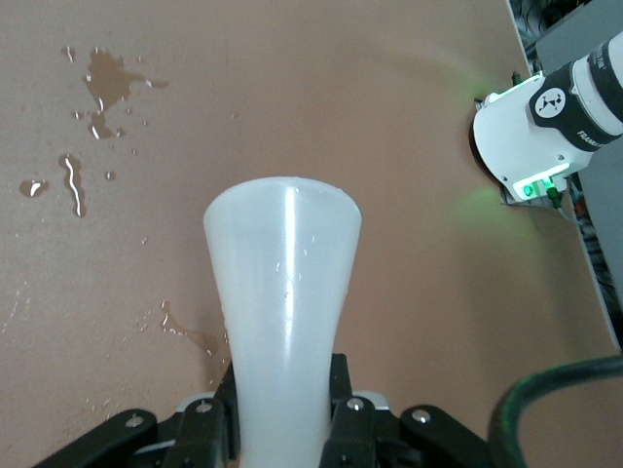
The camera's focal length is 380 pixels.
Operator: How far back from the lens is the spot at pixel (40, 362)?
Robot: Roughly 26.5 cm
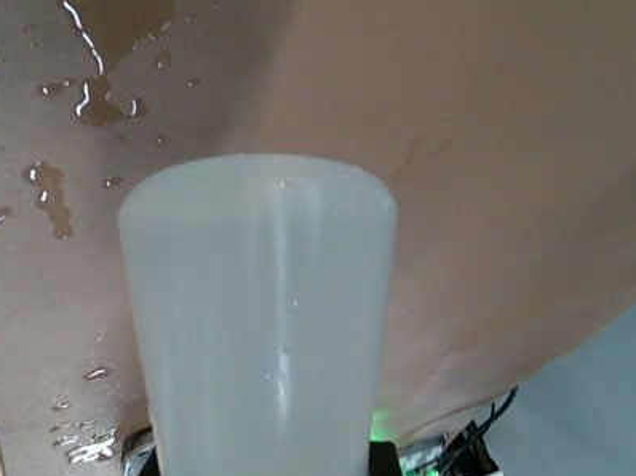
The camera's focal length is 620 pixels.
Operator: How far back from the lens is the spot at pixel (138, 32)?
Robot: Roughly 22.1 cm
